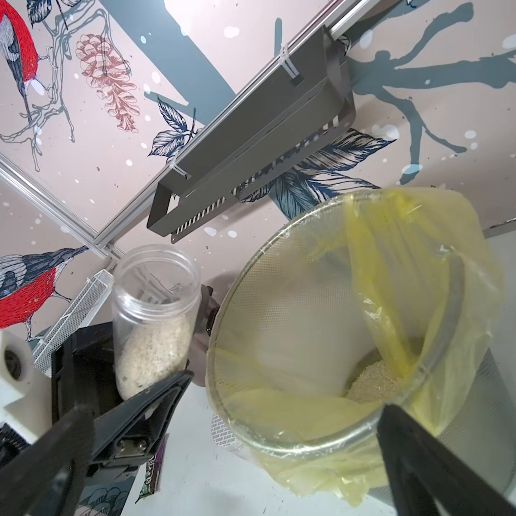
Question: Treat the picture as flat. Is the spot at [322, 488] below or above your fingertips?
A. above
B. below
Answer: B

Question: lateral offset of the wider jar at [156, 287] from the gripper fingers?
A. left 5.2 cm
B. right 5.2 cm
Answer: A

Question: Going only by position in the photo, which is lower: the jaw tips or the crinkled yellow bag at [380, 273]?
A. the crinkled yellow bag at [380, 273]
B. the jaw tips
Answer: B

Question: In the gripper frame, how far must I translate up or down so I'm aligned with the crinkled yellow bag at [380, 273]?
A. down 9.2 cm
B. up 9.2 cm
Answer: A

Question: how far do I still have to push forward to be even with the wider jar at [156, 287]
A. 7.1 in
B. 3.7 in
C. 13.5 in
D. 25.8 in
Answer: B

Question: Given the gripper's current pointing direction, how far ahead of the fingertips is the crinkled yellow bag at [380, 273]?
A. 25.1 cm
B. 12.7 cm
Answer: A

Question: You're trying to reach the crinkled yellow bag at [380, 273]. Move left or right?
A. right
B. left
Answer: A

